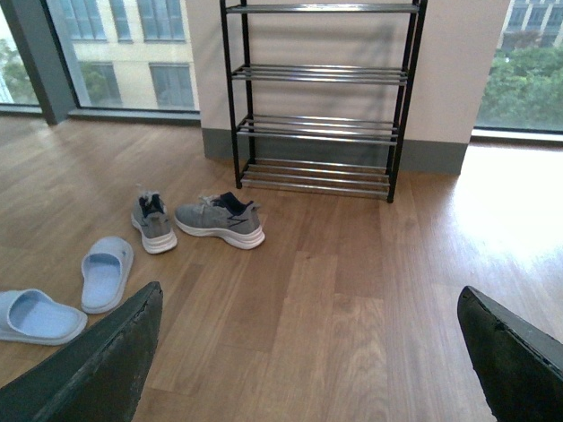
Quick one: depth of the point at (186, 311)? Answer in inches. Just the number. 30.1
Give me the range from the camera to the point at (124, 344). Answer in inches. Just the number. 3.0
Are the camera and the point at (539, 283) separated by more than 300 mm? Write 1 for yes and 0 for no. 1
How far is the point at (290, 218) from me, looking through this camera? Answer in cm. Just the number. 106.4
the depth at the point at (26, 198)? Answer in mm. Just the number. 1170
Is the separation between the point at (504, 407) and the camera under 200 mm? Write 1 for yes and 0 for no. 1
